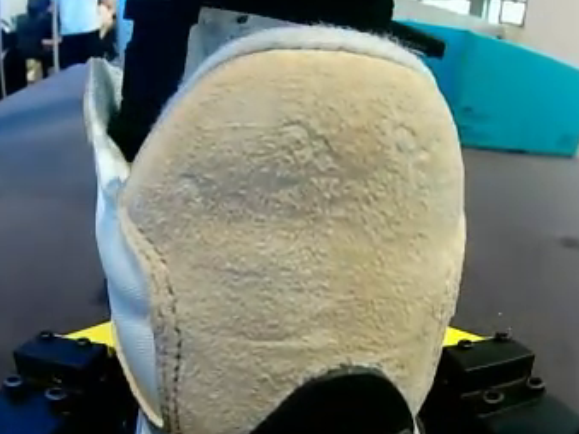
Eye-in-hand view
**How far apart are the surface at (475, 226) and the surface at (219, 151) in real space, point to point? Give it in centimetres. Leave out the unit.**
24.0

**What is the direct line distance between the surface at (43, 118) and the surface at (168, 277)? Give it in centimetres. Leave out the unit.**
44.1

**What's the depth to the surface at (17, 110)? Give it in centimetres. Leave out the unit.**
39.7

